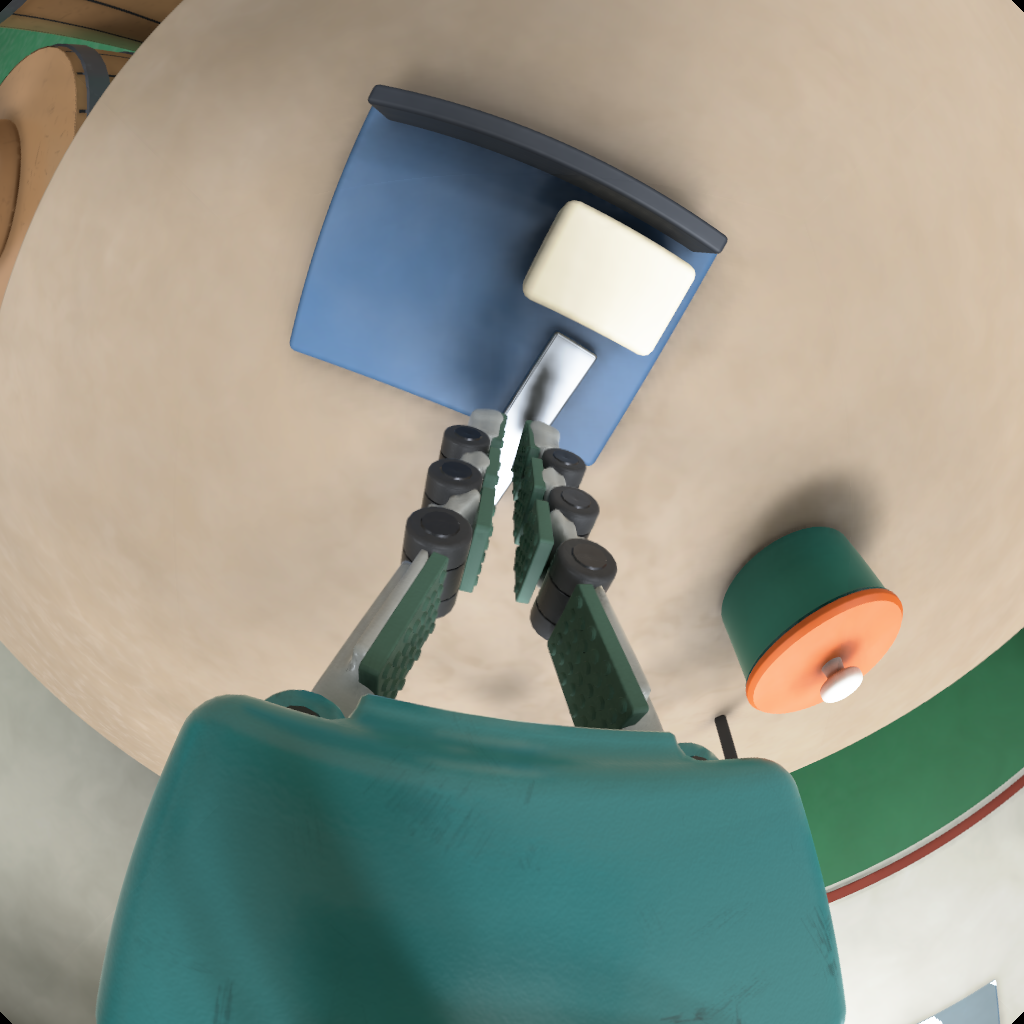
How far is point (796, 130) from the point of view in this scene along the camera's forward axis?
10.4 centimetres

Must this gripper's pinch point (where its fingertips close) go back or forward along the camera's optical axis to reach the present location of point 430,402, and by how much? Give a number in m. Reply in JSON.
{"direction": "forward", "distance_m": 0.039}

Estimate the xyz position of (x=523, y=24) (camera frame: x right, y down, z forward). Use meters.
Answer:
(0.004, -0.191, 0.090)

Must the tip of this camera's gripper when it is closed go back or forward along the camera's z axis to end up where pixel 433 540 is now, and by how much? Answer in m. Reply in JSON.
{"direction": "back", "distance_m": 0.061}

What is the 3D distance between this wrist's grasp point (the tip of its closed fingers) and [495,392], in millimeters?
42

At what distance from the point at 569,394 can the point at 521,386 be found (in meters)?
0.020

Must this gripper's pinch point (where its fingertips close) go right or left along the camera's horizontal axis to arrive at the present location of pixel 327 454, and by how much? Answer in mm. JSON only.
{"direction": "left", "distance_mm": 92}

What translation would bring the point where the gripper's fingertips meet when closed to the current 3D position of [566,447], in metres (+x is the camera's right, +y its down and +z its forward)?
(0.025, -0.012, 0.040)

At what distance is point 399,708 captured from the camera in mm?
47

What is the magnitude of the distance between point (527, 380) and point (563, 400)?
17mm

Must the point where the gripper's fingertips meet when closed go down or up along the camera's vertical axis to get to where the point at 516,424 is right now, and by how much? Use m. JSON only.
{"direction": "up", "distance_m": 0.020}

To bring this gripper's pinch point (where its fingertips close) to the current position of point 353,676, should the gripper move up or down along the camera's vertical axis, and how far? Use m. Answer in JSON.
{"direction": "down", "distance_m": 0.043}

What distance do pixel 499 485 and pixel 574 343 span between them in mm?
71

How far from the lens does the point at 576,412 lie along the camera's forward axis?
0.179 metres

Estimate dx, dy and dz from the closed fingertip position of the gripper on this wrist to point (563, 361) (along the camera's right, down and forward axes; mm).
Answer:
(21, -42, 12)

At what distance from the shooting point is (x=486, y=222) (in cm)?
13.5

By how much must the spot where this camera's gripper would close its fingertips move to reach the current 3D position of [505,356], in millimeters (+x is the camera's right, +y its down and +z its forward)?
(-1, -46, 17)

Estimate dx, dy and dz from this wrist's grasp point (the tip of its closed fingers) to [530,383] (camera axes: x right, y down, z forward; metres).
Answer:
(0.009, -0.034, 0.017)

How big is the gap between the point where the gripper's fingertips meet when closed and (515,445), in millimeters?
35

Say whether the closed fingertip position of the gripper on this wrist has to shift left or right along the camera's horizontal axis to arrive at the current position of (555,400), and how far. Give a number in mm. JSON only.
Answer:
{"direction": "right", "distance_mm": 19}
